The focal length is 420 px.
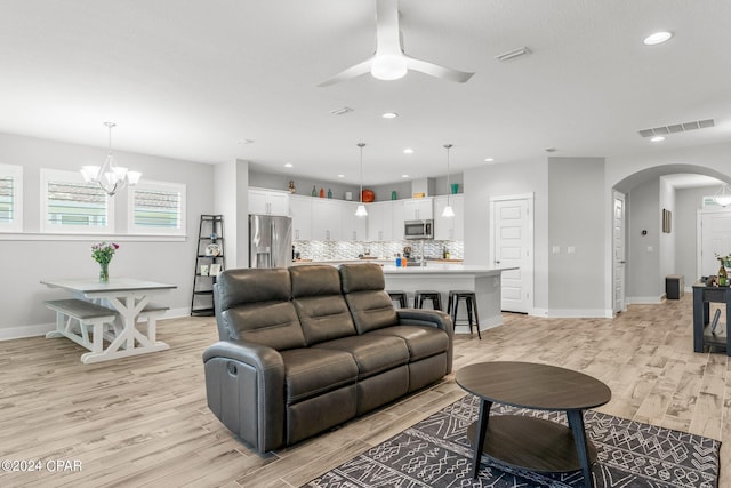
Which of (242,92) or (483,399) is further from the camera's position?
(242,92)

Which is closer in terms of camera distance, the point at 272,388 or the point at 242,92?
the point at 272,388

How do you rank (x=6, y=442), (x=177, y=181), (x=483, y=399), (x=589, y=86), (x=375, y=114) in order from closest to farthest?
1. (x=483, y=399)
2. (x=6, y=442)
3. (x=589, y=86)
4. (x=375, y=114)
5. (x=177, y=181)

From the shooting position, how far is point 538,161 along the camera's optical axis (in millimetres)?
7188

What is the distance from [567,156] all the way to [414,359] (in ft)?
17.1

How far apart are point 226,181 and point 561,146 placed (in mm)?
5491

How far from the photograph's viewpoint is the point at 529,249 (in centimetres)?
730

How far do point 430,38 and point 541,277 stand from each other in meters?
5.24

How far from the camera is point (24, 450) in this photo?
2494 millimetres

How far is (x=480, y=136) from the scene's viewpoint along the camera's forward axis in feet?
18.9

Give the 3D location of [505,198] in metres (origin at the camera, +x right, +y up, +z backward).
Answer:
(2.54, 0.83, -7.57)

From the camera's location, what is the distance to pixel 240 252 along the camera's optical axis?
23.6ft

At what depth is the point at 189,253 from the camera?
7.21 meters

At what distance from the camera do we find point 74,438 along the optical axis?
8.75 ft

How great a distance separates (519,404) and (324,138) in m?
4.62

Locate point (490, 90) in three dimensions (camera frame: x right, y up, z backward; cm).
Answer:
(121, 149, -405)

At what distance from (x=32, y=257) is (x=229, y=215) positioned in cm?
275

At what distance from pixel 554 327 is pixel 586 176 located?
2677 millimetres

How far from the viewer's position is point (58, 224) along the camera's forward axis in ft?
19.3

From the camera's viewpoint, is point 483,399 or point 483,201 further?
point 483,201

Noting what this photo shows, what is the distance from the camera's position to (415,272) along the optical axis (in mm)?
5461

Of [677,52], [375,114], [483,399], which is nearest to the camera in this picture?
[483,399]

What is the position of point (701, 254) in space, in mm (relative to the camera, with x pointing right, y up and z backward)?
(8427, -258, -10461)
